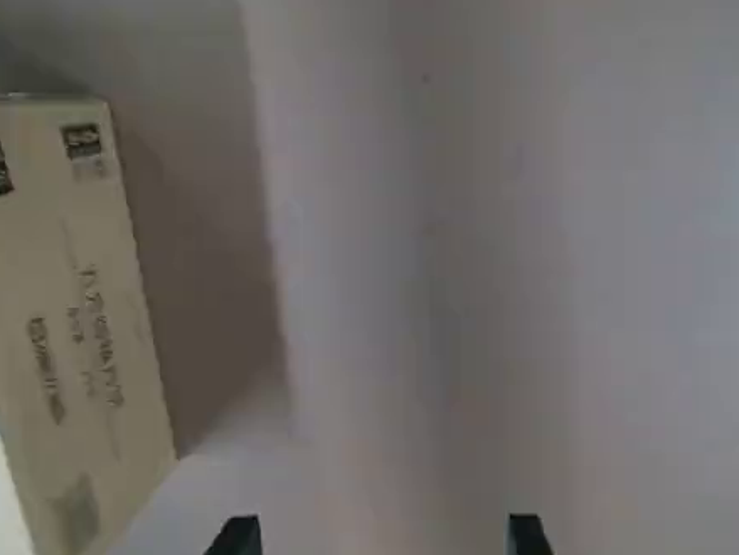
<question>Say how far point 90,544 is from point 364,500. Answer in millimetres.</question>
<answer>~242 mm.</answer>
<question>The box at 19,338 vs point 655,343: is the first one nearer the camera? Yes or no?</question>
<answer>Yes.</answer>
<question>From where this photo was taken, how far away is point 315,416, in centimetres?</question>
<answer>~60.9 cm.</answer>
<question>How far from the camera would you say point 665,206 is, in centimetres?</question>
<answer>~50.1 cm.</answer>
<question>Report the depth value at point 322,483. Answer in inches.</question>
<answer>~24.8 in.</answer>
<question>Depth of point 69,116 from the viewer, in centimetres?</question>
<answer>~50.5 cm.</answer>
